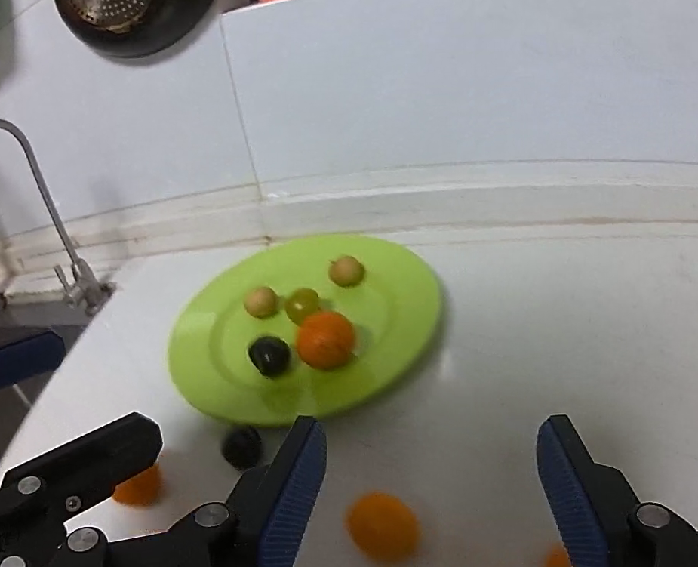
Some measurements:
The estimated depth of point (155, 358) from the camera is 37.7 cm.
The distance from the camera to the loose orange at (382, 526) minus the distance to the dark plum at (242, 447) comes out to -6.2 cm.
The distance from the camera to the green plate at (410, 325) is 32.5 cm.
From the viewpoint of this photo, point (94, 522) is 24.8 cm away.
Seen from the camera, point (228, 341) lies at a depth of 36.7 cm.
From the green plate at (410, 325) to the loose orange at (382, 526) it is 15.6 cm.
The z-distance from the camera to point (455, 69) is 37.6 cm.
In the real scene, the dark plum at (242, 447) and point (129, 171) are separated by 39.0 cm, point to point.
